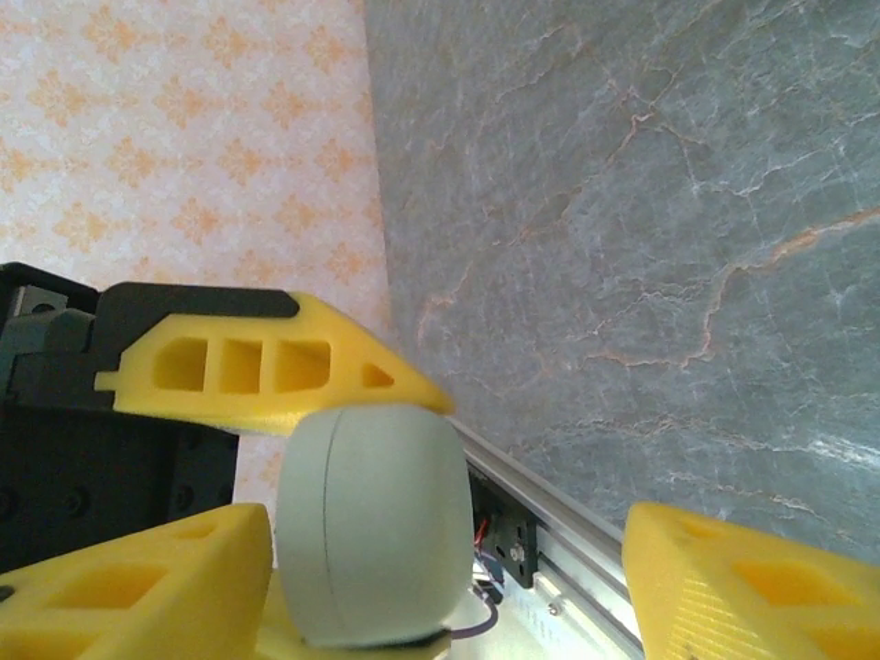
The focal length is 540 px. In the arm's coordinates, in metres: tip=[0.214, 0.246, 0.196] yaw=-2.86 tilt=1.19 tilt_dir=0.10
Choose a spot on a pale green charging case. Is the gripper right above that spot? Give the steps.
Pale green charging case: at (369, 523)
Spot straight below the gripper: (447, 527)
Gap right in the picture: about 0.004 m
Gap up in the picture: about 0.008 m
Picture right, in the arm's axes = (cos(yaw), sin(yaw)) = (cos(-2.86), sin(-2.86)) = (-0.961, -0.278)
Picture up, in the arm's axes = (-sin(yaw), cos(yaw)) = (0.278, -0.961)
Move = gap right * picture right + gap up * picture up = 0.004 * (-0.961, -0.278) + 0.008 * (0.278, -0.961) = (-0.002, -0.009) m
Target = tip + move = (0.214, 0.246) + (-0.002, -0.009) = (0.212, 0.237) m
Length of the move = sqrt((-0.002)^2 + (-0.009)^2) = 0.009 m
Lined up (within 0.02 m)? 0.009 < 0.02, so yes
